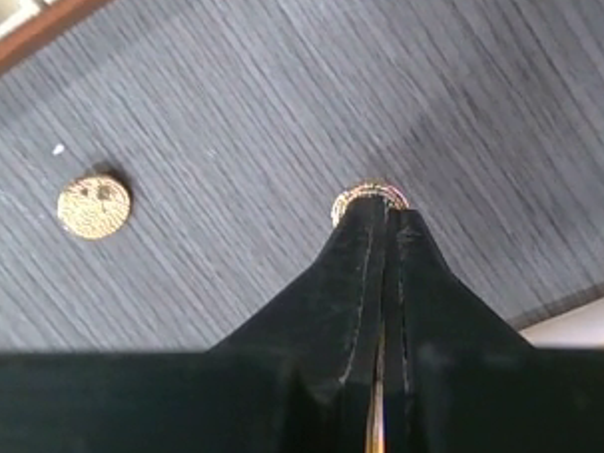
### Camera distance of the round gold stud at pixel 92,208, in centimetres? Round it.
18 cm.

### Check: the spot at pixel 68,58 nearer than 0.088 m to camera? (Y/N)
N.

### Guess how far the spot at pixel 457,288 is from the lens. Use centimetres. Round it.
10 cm.

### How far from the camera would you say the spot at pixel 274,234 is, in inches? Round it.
7 in.

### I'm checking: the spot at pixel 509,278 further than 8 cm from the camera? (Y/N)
Y.

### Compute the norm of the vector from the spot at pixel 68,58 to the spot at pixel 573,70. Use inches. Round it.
4 in.

